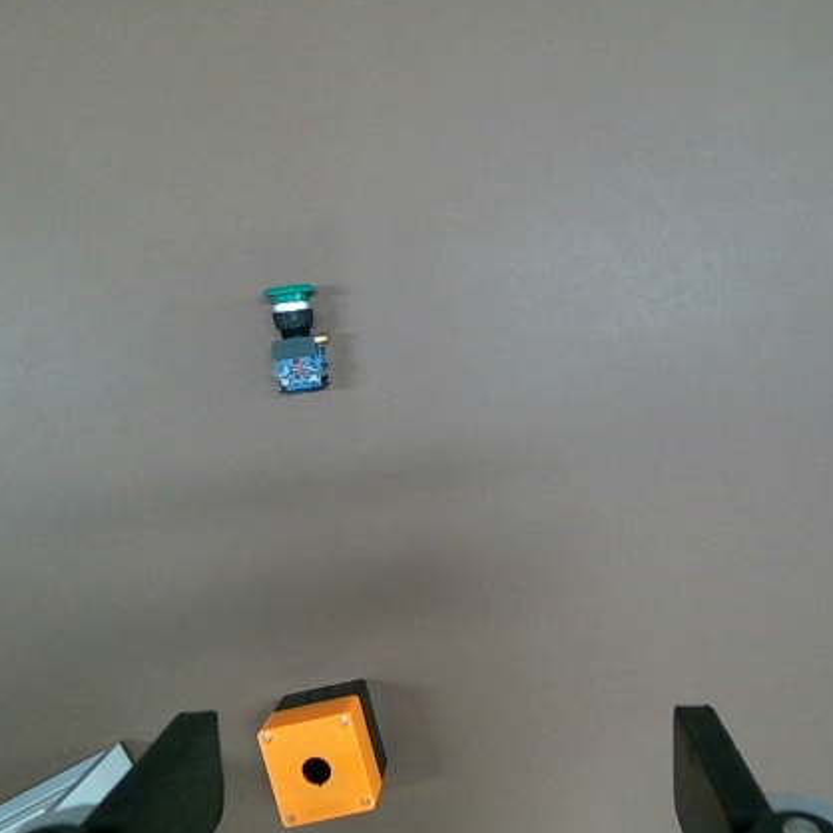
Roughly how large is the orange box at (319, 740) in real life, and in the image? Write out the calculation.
Actual span ≈ 9.5 cm
Opposite edges: (309, 692), (337, 817)
Span in pixels = √((337 - 309)² + (817 - 692)²) = 128 px
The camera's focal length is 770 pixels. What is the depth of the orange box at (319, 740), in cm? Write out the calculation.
Distance = focal length × actual span / span in pixels = 770 × 9.5 / 128 = 57.1 cm
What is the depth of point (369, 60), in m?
0.572
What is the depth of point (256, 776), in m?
0.640
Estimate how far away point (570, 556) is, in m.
0.615
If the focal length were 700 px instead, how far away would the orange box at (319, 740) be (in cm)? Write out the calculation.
Distance = focal length × actual span / span in pixels = 700 × 9.5 / 128 = 52.0 cm
